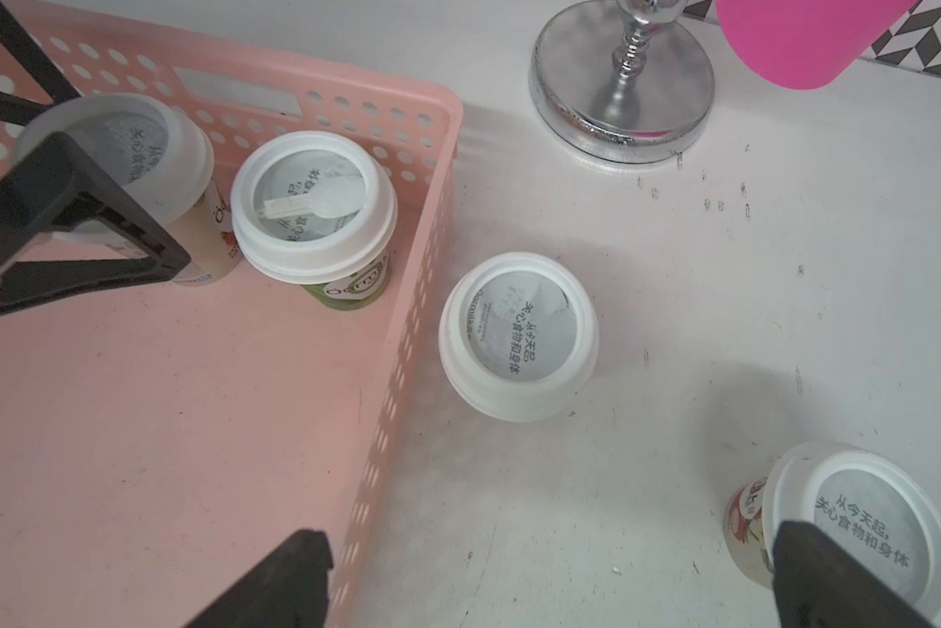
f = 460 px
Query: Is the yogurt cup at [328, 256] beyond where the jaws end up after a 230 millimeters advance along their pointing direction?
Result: Nope
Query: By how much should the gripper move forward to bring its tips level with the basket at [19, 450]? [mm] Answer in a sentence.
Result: Counting only the direction the gripper points, the basket at [19, 450] is ahead of the jaw tips by 99 millimeters.
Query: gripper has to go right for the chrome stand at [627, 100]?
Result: Yep
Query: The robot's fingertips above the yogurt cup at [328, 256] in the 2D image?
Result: Nope.
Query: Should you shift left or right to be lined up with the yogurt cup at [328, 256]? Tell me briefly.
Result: The yogurt cup at [328, 256] lies to the gripper's left.
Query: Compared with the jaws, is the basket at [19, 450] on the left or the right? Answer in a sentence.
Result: In the photo, the basket at [19, 450] is found to the left of the gripper.
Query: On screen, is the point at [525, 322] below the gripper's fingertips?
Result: Nope.
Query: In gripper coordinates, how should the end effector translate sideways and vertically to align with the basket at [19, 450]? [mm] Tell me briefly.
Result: You'd move 247 millimeters to the left and 80 millimeters down.
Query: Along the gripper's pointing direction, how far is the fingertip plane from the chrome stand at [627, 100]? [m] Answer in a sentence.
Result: Only counting the approach direction, the chrome stand at [627, 100] is forward of the fingertip plane by 0.306 meters.
